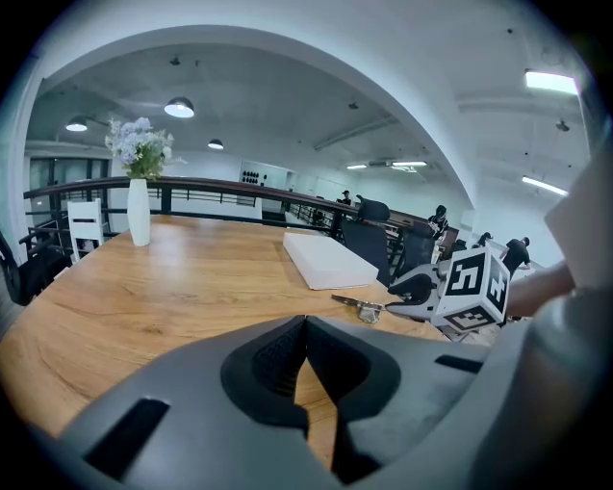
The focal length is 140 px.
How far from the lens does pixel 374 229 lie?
106.4cm

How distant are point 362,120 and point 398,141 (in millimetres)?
1225

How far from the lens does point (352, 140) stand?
4.085 m

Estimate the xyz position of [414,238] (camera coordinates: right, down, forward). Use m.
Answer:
(1.340, -0.084, 1.570)

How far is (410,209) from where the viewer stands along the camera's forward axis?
4472 mm

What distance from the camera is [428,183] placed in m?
3.856

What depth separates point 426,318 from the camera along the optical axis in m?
0.167

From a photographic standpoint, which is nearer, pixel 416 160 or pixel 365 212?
pixel 365 212

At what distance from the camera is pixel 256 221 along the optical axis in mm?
976

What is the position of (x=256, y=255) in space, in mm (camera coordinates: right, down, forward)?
(-169, 36, 474)

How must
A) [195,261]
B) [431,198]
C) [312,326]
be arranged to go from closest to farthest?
[312,326]
[195,261]
[431,198]

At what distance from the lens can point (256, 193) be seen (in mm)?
894

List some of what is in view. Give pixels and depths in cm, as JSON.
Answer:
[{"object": "clip", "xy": [360, 305], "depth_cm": 32.3}]

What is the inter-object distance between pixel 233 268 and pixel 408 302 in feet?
1.344

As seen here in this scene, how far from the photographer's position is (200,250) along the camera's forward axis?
40.3cm

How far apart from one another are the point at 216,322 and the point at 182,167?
6.586 meters

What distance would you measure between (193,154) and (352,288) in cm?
670.7

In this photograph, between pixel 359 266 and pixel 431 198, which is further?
pixel 431 198
